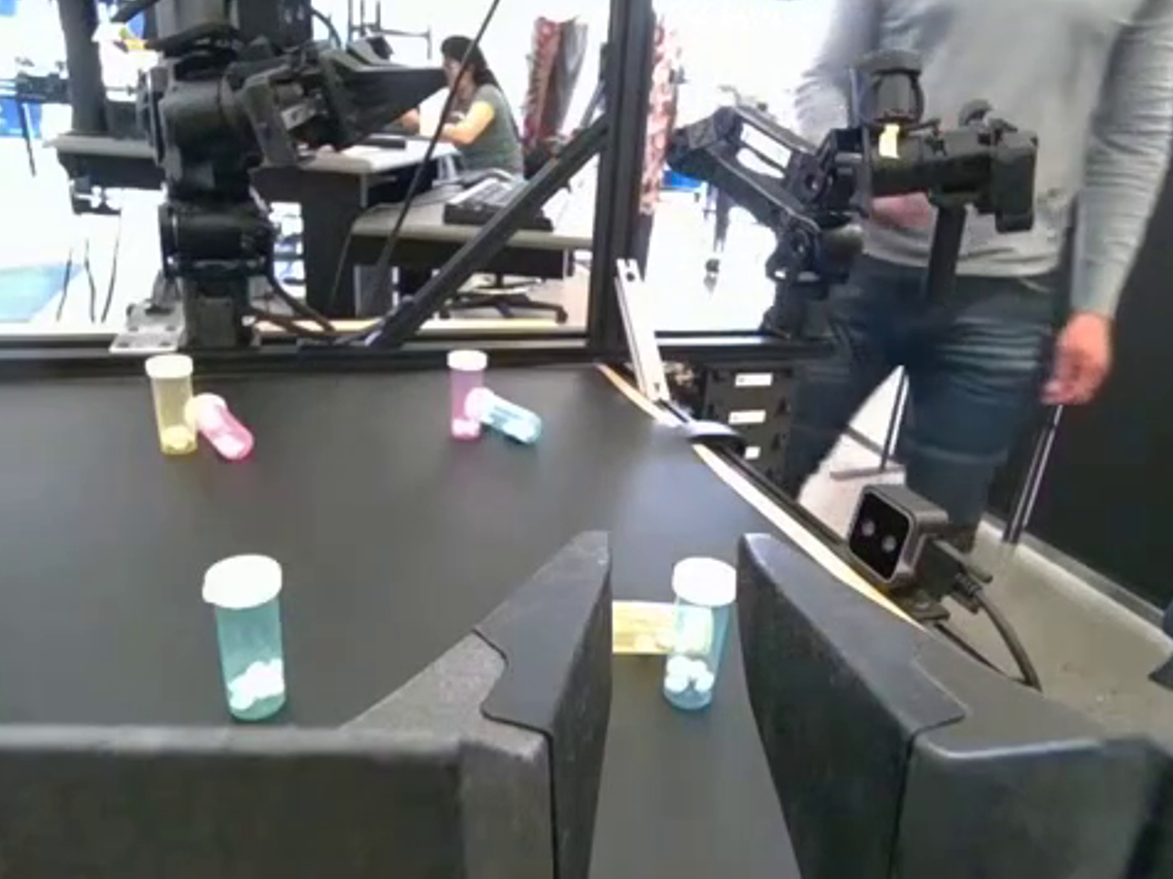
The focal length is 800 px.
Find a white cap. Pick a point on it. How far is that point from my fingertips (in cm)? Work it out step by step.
Where the fingertips would meet: pixel (673, 582), depth ≈ 11.0 cm
White cap: pixel (243, 581), depth ≈ 30.2 cm
Forward = object depth - fingertip depth = 30.2 - 11.0 = 19.2 cm
Right of the fingertips ≈ -14.5 cm
Down from the fingertips ≈ 3.4 cm
Total distance = √(forward² + right² + down²) = √(19.2² + (-14.5)² + 3.4²) = 24.3 cm
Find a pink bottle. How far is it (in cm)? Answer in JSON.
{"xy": [211, 418], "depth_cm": 55.0}
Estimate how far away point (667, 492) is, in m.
0.544
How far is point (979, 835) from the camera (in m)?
0.050
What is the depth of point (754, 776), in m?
0.312
